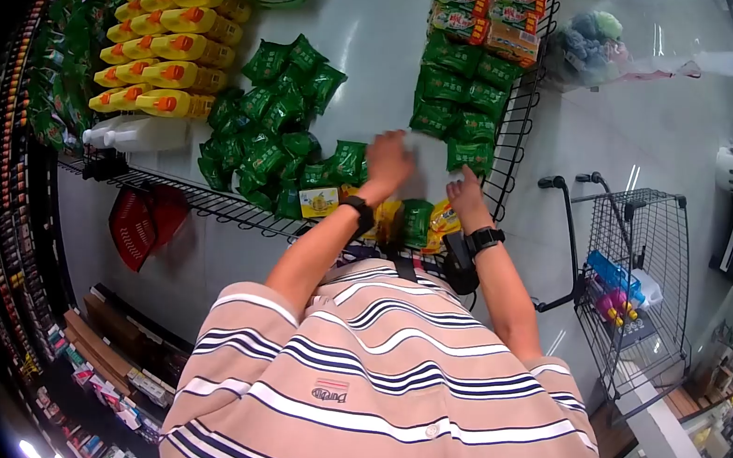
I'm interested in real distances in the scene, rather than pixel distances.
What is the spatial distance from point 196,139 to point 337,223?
563 mm

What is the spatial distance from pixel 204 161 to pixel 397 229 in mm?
536

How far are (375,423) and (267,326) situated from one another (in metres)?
0.139

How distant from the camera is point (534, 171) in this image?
125.2 cm

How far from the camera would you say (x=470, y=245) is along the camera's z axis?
0.472 m

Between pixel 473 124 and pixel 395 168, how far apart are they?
0.219 meters

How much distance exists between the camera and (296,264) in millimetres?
378

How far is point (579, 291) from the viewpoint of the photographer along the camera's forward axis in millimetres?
975

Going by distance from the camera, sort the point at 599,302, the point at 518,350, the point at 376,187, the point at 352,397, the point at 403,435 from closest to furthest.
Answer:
the point at 403,435, the point at 352,397, the point at 518,350, the point at 376,187, the point at 599,302

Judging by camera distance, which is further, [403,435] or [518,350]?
[518,350]

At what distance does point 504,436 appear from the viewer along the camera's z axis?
0.163 metres

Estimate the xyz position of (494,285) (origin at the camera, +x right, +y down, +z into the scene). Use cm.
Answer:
(20.3, 9.1, 42.2)

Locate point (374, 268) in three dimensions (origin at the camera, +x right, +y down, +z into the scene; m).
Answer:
(0.013, 0.068, 0.500)

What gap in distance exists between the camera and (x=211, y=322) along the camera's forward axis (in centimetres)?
25.2

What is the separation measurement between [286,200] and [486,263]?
0.478 metres

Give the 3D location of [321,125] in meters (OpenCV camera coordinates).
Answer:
(-0.112, -0.247, 0.654)

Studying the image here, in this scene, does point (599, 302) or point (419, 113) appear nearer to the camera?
point (419, 113)

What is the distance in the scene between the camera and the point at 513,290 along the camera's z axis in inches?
15.69

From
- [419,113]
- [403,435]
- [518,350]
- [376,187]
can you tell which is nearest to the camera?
[403,435]

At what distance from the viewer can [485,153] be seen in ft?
1.909

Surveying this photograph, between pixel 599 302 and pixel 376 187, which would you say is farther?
pixel 599 302

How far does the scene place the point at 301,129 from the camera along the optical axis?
653 millimetres

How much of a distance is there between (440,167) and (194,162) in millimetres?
658
